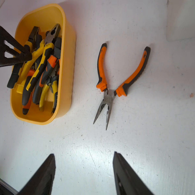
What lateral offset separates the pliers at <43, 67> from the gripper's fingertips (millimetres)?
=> left by 108 millimetres
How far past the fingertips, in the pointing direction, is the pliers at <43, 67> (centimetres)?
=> 20.2 centimetres
